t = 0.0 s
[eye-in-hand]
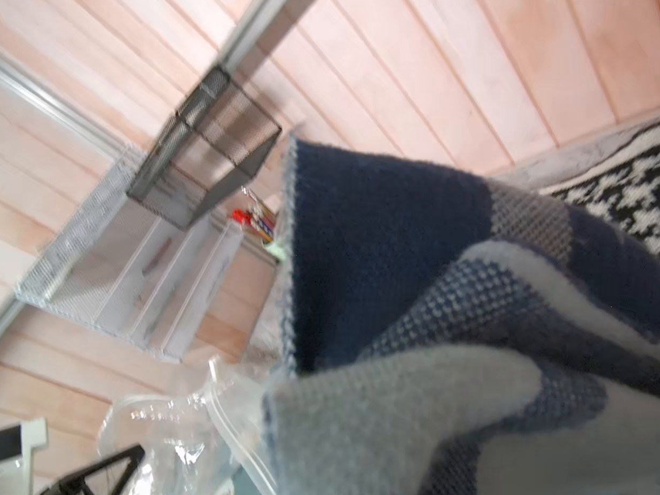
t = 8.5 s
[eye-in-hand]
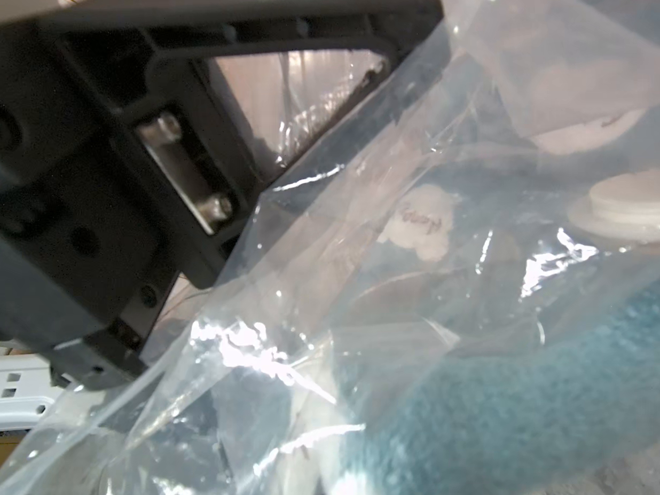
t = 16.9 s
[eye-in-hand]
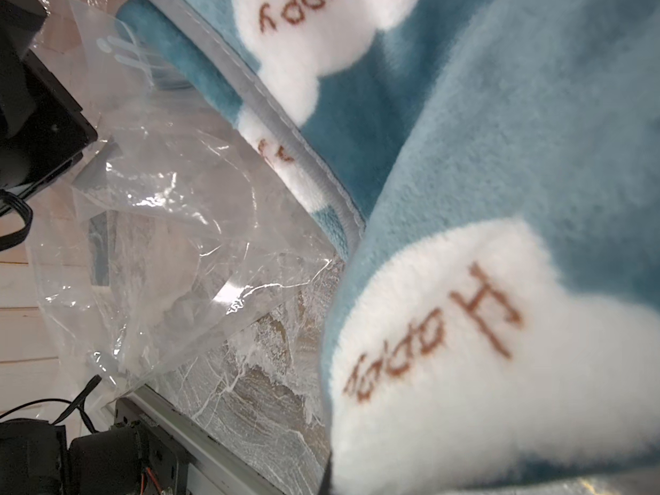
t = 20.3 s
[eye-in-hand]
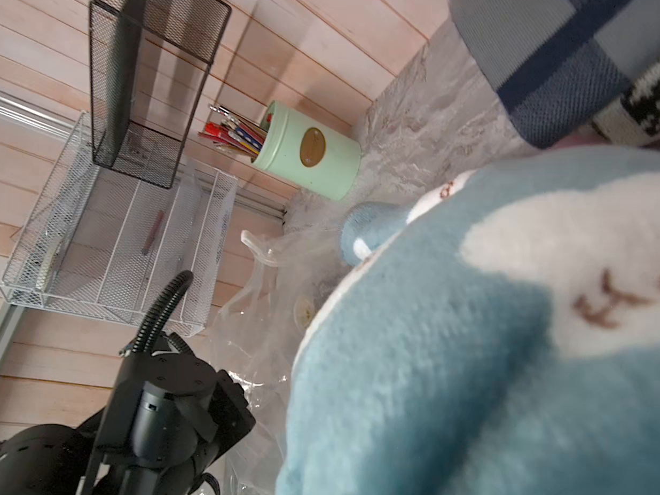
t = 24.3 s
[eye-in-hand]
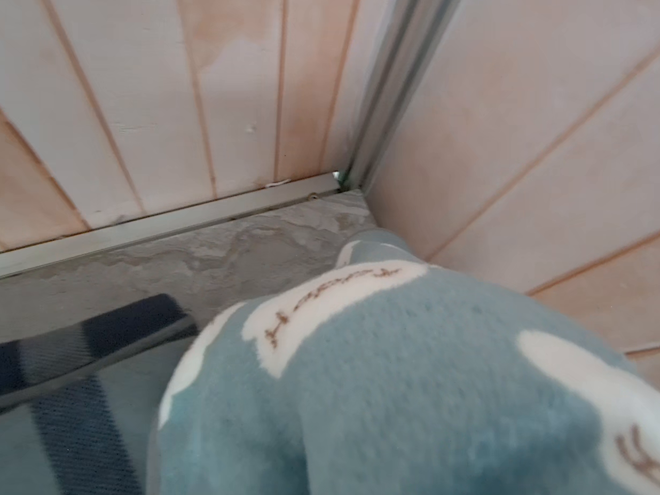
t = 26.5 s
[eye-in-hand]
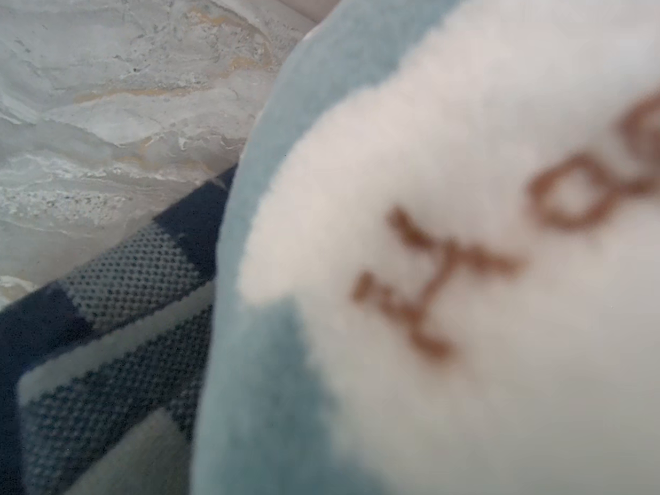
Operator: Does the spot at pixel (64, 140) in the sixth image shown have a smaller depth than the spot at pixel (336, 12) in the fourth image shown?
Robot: Yes
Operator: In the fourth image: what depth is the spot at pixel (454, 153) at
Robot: Around 39.0 cm
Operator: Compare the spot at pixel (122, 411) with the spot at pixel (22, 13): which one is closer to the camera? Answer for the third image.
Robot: The spot at pixel (22, 13)
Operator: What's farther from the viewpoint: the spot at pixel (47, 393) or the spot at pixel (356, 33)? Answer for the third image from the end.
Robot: The spot at pixel (47, 393)
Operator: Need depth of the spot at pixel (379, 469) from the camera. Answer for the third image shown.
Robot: Around 7.3 cm
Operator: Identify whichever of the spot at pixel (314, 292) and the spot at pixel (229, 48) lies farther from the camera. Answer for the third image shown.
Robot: The spot at pixel (314, 292)
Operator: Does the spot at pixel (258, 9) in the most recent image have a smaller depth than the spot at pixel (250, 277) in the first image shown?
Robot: Yes
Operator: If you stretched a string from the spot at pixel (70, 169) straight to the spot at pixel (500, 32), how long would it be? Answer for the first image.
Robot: Around 84.6 cm
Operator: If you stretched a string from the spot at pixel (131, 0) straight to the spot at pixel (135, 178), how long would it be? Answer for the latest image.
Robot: Around 9.7 cm
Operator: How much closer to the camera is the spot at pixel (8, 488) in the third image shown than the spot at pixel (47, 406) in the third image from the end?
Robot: 32.0 cm
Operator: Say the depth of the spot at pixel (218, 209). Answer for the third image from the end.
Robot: Around 81.2 cm
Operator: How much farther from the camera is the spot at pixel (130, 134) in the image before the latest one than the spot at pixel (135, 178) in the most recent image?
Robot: 6.8 cm
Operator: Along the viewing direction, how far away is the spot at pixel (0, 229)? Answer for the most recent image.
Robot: Around 16.6 cm
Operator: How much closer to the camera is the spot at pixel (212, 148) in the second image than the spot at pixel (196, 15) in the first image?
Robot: 45.3 cm
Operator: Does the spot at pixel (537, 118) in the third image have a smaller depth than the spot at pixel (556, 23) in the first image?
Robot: Yes
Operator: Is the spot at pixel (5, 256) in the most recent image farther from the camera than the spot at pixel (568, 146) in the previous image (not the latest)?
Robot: No
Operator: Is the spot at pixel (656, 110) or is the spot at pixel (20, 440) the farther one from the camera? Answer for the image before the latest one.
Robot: The spot at pixel (20, 440)
